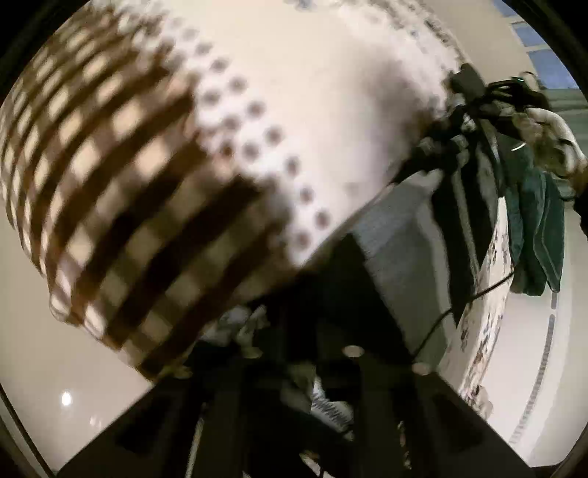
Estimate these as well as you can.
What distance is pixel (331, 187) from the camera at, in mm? 131
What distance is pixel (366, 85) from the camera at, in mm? 146
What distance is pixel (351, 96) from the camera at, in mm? 138
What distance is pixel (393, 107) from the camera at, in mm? 164
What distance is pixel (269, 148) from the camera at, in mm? 111
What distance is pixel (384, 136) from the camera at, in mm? 155
